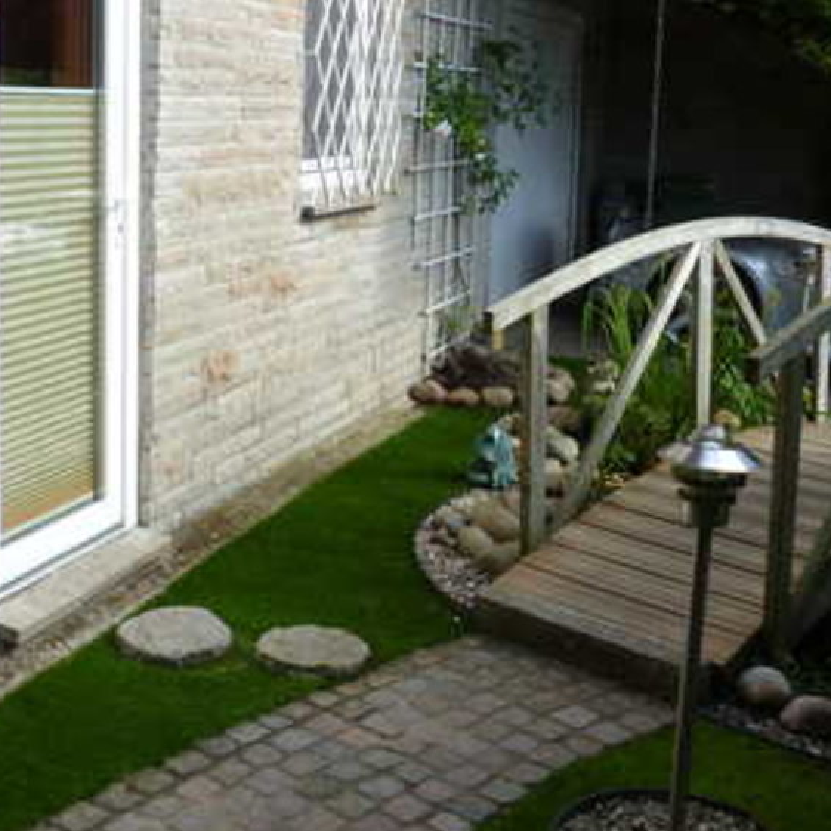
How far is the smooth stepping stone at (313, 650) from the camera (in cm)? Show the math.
Opposite edges: (255, 641), (370, 658)
Actual span ≈ 32.5 cm
Apparent span = √((370 − 255)² + (658 − 641)²) = 116 px
Focal length ≈ 1280 px
Depth = focal length × actual span ÷ apparent span = 1280 × 32.5 ÷ 116 = 358.6 cm
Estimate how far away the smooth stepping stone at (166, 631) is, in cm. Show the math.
Opposite edges: (115, 639), (232, 631)
Actual span ≈ 33.5 cm
Apparent span = √((232 − 115)² + (639 − 631)²) = 117 px
Depth = focal length × actual span ÷ apparent span = 1280 × 33.5 ÷ 117 = 366.5 cm
